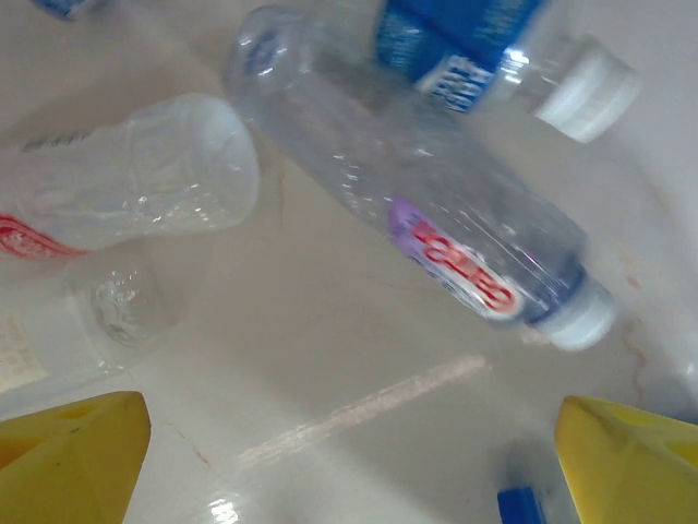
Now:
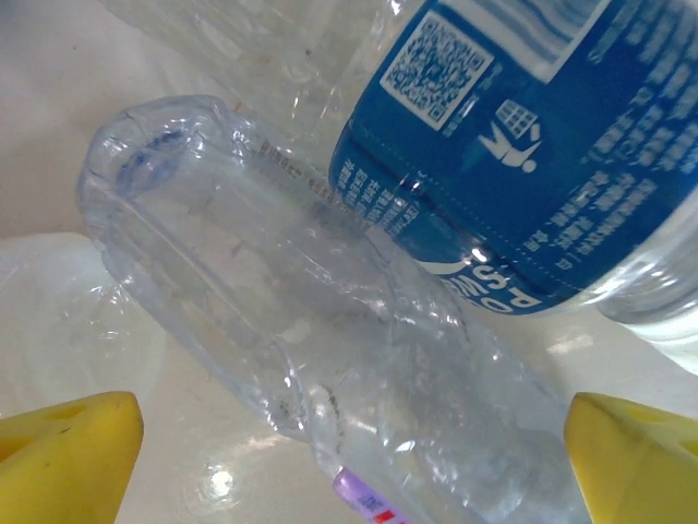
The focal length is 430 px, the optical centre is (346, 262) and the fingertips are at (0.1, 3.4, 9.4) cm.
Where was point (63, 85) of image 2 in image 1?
[186, 25]
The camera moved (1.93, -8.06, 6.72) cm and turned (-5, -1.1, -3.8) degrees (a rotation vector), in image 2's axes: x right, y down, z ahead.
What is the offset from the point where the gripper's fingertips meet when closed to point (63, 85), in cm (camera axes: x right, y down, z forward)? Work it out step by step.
Same point in image 1: (186, 25)
Lens distortion: small
Corrected for the turn = (186, 25) rotated by (5, 1.1, 3.8) degrees = (205, -35)
Shift in x = 205 - 63 = 142 px
Pixels from centre = 205 - 346 = -141 px
Depth = (focal length * move right - pixels from centre * move ahead) / shift = (430 * 1.93 - (-141) * 6.72) / 142 = (829.9 - (-947.52)) / 142 = 1777.42 / 142 = 12.5 cm
Right of the camera = (x - centre x) * depth / focal length = (63 - 346) * 12.5 / 430 = -8.2 cm
Down from the camera = (y - centre y) * depth / focal length = (85 - 262) * 12.5 / 430 = -5.1 cm
From the fingertips = (right, down, depth) - fingertips = (-8.2, -5.1, 12.5) - (0.1, 3.4, 9.4) = (-8.3, -8.5, 3.1) cm
If I closed now, would that point be between the fingertips? no
